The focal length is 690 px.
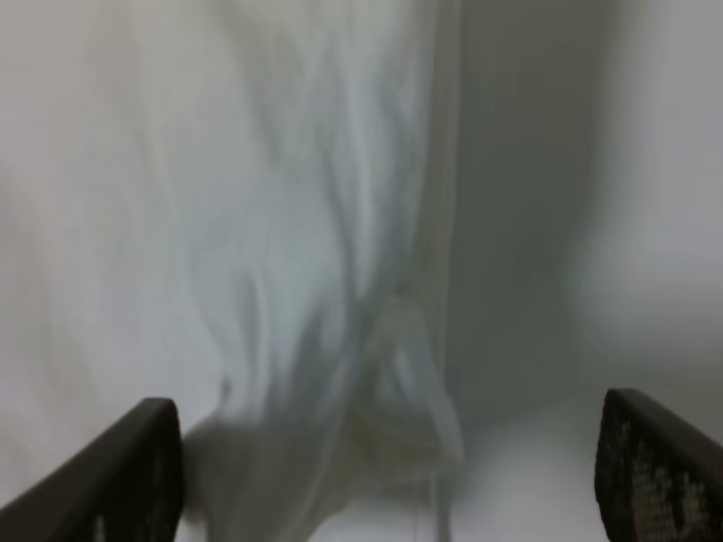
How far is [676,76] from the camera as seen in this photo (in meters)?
0.165

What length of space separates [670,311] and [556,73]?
0.218 feet

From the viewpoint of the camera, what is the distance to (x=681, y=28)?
0.163m

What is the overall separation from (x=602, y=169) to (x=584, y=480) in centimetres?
8.3

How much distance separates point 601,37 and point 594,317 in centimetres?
6.9

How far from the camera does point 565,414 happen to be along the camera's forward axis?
0.602 feet

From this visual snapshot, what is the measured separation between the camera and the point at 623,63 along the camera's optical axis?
0.166 meters

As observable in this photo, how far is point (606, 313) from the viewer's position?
0.584 ft

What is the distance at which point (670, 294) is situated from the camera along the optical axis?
0.176 meters

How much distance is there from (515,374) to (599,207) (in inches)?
1.90

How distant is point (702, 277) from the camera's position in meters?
0.174

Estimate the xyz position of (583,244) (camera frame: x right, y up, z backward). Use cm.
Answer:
(5.6, 0.7, -17.5)

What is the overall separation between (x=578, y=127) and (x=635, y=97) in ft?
0.049

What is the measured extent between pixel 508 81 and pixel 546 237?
4.0cm

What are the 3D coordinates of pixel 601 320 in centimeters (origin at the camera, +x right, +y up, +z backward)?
(6.1, -1.2, -17.8)

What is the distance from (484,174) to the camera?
0.172 metres

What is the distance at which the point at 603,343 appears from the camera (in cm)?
17.9

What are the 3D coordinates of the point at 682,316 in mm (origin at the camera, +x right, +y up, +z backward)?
(81, -11, -176)
